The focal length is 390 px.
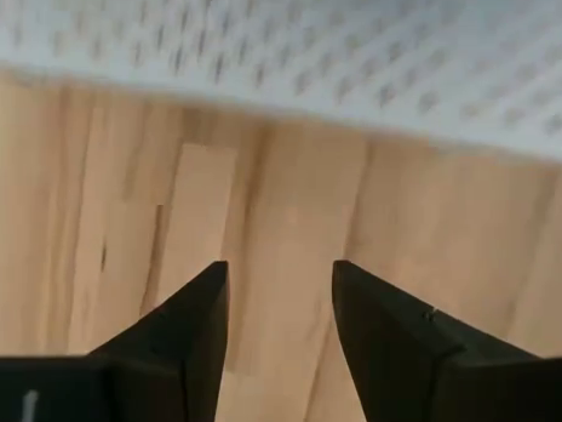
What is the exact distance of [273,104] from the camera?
154mm

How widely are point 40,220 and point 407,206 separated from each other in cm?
28.1

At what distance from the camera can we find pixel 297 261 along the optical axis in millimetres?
302

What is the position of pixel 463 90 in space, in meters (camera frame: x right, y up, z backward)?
(0.069, 0.046, -0.155)

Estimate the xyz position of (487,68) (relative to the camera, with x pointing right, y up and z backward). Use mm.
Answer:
(77, 54, -154)

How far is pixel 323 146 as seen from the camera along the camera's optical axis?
0.29m

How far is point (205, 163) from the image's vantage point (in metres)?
0.29

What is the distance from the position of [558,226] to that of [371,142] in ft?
0.50

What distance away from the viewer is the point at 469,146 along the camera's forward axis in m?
0.16

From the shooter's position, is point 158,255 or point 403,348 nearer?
point 403,348

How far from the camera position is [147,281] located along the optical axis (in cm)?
30.1

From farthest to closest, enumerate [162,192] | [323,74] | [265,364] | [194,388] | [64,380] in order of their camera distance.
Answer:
[265,364] > [162,192] > [323,74] > [194,388] > [64,380]

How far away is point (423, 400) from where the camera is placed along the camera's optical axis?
65 mm

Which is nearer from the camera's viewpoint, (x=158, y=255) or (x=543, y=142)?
(x=543, y=142)

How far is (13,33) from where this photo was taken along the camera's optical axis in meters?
0.15

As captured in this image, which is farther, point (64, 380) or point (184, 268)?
point (184, 268)

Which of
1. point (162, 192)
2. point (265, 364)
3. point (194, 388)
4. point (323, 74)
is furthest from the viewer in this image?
point (265, 364)

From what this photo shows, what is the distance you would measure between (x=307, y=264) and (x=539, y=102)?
18.5 centimetres

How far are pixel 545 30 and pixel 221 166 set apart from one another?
200 millimetres

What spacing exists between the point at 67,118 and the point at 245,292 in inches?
7.44

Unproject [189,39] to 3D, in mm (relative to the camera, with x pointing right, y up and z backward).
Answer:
(-36, 66, -149)

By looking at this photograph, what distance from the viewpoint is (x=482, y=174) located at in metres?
0.30

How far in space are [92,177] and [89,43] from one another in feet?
0.53
